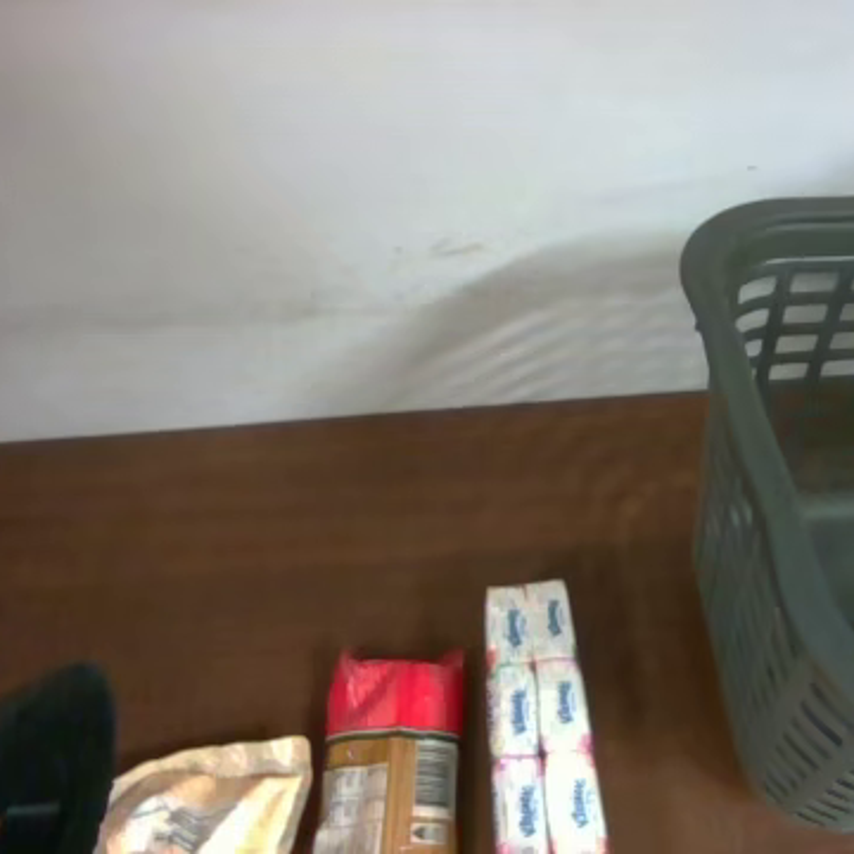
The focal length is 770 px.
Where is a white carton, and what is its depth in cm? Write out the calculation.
Location: (563, 689)
Edges: (560, 659), (565, 749)
Size in pixels = sqrt((565 - 560)^2 + (749 - 659)^2) = 90 px
Real size: about 5.1 cm
Depth = focal length * real size / size in pixels = 770 * 5.1 / 90 = 43.6 cm
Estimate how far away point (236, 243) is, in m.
0.55
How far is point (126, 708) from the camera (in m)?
0.09
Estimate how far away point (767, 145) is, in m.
0.53
